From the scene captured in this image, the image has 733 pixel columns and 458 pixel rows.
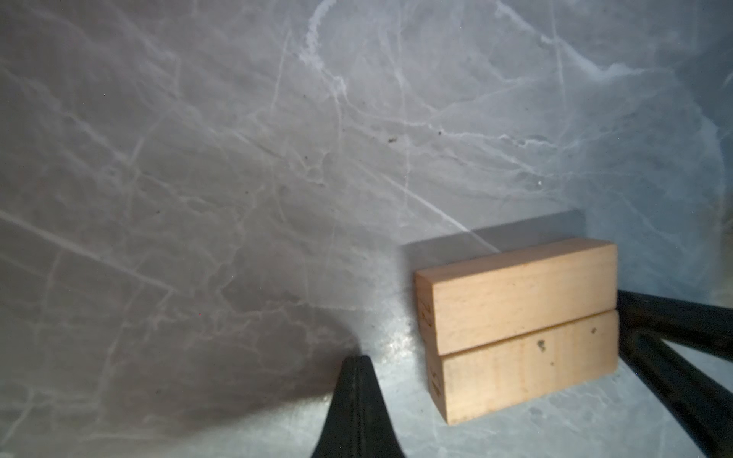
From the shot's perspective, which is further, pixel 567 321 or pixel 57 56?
pixel 567 321

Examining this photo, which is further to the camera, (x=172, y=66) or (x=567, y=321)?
(x=567, y=321)

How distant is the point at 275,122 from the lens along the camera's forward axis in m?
0.083

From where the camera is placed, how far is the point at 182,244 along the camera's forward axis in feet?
0.271

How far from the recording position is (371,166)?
90 millimetres

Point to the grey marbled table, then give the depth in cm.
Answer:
(198, 158), 8.0 cm

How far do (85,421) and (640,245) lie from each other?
0.226 meters

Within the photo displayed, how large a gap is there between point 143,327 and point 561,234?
0.160 meters

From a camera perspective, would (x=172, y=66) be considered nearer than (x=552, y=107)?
Yes

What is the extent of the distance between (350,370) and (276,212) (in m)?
0.055

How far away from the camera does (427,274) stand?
0.093 m

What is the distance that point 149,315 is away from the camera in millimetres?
83

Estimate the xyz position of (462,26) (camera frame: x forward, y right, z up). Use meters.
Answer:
(0.090, 0.037, 0.065)

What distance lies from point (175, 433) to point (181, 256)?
59 millimetres

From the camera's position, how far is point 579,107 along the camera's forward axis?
0.102 m

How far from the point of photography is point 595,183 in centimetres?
10.8

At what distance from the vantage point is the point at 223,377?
0.295 feet

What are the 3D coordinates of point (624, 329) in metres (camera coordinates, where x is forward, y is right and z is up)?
(0.102, 0.107, -0.039)
